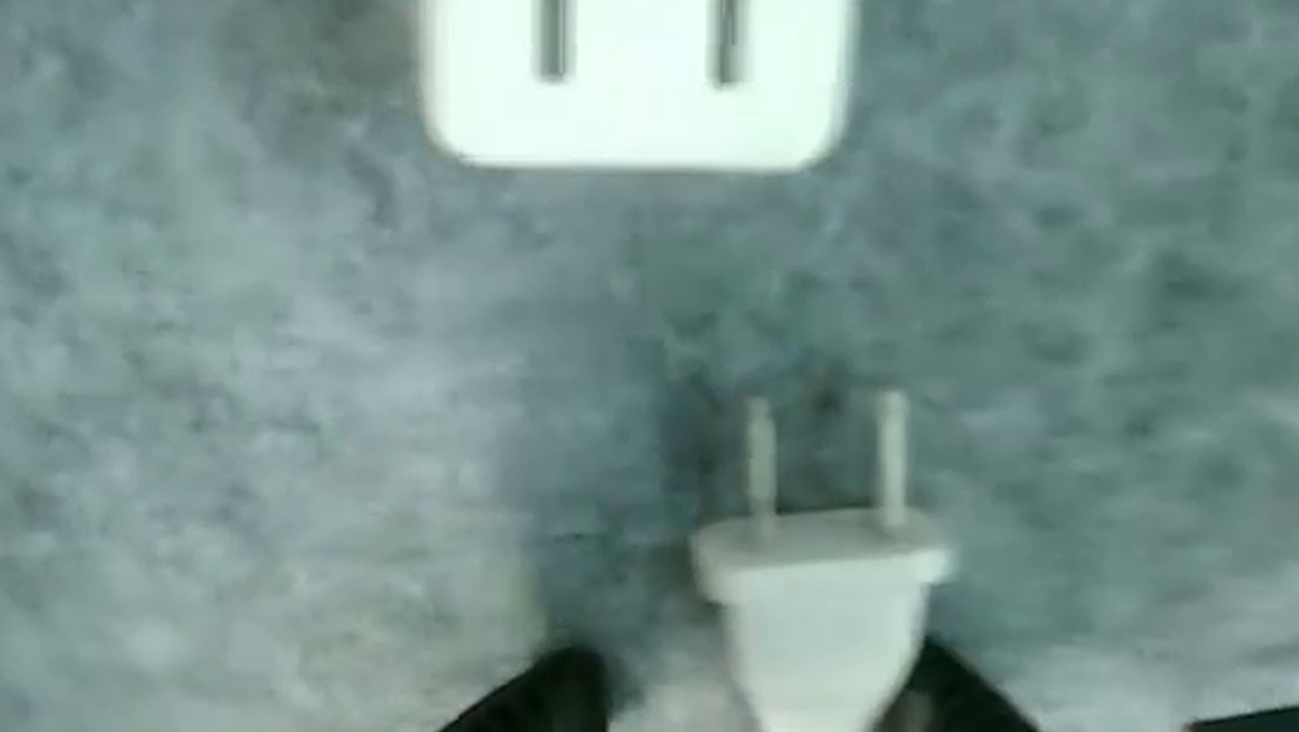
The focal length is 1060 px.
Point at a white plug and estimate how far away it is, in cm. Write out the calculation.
Location: (817, 589)
Edge pixels: (730, 652), (926, 598)
Size in the image = √((926 − 730)² + (652 − 598)²) = 203 px
True size ≈ 2.1 cm
Depth = focal length × true size ÷ size in the image = 1060 × 2.1 ÷ 203 = 11.0 cm
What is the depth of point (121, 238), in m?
0.092
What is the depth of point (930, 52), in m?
0.089
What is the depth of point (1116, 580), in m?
0.115
